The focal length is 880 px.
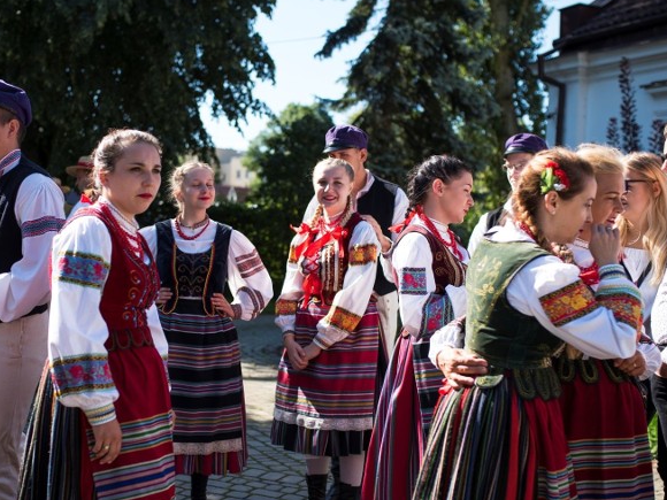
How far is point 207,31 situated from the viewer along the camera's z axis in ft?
52.0

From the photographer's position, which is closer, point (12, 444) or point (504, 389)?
point (504, 389)

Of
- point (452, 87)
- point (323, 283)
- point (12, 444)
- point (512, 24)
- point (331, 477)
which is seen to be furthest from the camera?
point (512, 24)

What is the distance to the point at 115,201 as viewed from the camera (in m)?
3.33

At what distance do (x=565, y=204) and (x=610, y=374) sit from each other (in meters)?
0.74

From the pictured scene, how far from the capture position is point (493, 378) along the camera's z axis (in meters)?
2.98

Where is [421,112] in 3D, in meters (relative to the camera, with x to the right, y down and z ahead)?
(1.75, -2.76, 17.82)

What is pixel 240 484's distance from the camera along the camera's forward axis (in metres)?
5.76

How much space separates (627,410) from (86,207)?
2125 millimetres

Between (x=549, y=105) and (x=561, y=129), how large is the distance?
0.67 metres

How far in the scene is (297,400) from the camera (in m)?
4.86

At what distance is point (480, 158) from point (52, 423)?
15.2 meters

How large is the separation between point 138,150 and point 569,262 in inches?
65.5

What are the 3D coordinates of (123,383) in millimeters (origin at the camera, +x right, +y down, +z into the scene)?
(-763, 485, 3147)

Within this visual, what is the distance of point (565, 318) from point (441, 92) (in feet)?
48.7

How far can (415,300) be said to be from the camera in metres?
4.19

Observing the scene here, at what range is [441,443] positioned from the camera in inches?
120

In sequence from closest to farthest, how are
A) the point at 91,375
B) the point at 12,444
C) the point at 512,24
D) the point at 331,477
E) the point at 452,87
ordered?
the point at 91,375
the point at 12,444
the point at 331,477
the point at 452,87
the point at 512,24

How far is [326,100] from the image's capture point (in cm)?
1823

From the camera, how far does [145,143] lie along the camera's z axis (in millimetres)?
3412

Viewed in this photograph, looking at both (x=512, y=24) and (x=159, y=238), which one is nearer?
(x=159, y=238)

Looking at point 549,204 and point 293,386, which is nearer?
point 549,204

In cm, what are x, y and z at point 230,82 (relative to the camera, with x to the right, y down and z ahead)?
(-202, -329, 1720)
